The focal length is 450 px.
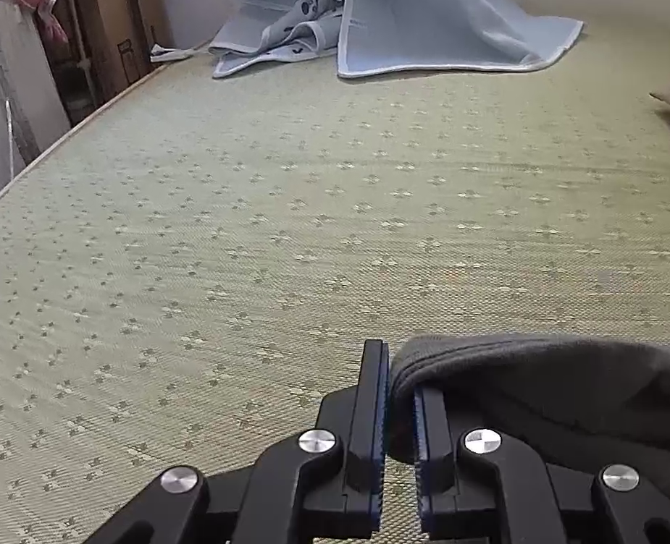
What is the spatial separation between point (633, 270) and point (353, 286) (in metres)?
0.217

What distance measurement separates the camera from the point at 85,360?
31.6 centimetres

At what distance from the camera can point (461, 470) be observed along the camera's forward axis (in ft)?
0.267

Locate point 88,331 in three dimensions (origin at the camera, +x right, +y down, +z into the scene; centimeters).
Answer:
(-21.3, 5.4, 34.1)

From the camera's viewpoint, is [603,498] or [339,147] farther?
[339,147]

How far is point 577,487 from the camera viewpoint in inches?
2.75

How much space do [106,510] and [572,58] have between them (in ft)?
2.902

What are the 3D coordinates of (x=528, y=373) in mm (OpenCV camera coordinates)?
(51, 28, 109)

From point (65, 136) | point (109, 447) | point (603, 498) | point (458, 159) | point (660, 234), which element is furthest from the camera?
point (65, 136)

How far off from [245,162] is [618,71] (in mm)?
623

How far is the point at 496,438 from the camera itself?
84 millimetres

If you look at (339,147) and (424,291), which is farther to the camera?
(339,147)

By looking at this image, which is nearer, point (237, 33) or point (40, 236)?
point (40, 236)

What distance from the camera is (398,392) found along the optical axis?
0.110 metres

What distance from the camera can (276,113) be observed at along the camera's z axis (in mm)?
596

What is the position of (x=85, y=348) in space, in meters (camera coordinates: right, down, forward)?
(-0.208, 0.066, 0.327)

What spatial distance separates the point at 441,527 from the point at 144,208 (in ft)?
1.555

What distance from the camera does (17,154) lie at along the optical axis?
84.4cm

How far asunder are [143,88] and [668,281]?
3.309 feet

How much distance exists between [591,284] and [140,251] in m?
0.397

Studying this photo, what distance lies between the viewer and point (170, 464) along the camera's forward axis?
0.248m

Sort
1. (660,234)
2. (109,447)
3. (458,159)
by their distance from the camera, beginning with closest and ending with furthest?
(109,447) < (660,234) < (458,159)

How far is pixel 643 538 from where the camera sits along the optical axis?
0.051m
